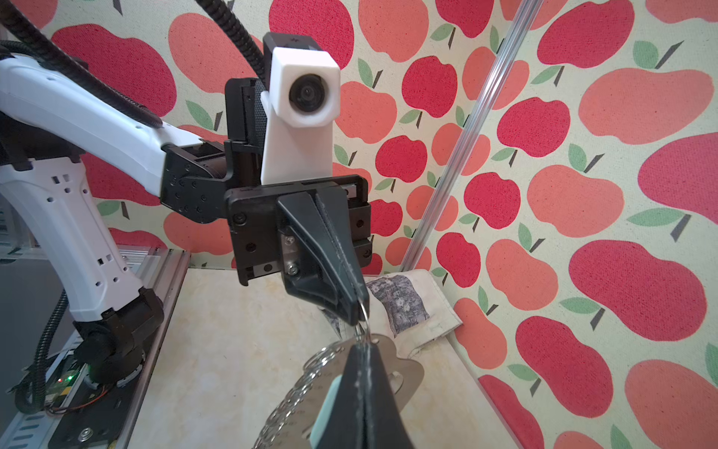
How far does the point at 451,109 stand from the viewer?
0.744 m

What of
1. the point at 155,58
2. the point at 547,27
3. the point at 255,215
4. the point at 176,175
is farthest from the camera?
the point at 547,27

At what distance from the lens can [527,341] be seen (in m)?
0.594

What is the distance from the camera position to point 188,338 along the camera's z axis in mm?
508

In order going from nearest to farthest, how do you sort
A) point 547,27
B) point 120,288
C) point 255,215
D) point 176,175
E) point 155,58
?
point 255,215 → point 176,175 → point 120,288 → point 155,58 → point 547,27

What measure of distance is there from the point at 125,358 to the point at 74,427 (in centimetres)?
8.4

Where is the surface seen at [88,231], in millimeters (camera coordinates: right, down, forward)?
(-337, 18, 310)

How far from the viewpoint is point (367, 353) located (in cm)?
8.8

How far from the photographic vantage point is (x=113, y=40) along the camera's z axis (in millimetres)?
467

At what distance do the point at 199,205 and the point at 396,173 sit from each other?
63.5cm

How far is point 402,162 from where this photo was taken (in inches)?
30.67

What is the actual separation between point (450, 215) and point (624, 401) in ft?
1.753

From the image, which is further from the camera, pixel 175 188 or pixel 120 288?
pixel 120 288

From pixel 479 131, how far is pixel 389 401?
841mm

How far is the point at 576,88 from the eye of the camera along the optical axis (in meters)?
0.558

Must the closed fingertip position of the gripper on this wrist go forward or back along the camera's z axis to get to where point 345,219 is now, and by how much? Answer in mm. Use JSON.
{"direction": "forward", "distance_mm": 51}

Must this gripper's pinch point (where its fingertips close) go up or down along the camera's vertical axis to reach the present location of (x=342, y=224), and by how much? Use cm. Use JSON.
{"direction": "up", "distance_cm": 4.7}

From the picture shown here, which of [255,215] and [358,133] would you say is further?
[358,133]

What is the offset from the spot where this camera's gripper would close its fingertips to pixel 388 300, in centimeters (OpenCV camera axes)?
(7.6, 16.3, 59.2)

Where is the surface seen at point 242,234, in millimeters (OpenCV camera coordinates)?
(-70, 10, 148)

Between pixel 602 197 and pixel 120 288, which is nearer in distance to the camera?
pixel 120 288

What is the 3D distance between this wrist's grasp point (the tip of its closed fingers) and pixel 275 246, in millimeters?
87

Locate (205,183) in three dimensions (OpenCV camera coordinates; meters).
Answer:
(-0.133, -0.027, 0.215)

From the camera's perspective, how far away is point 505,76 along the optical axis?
2.337 feet

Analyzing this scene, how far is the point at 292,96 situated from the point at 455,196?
2.595 feet

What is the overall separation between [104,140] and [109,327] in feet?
0.826

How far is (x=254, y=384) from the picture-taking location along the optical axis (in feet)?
1.566
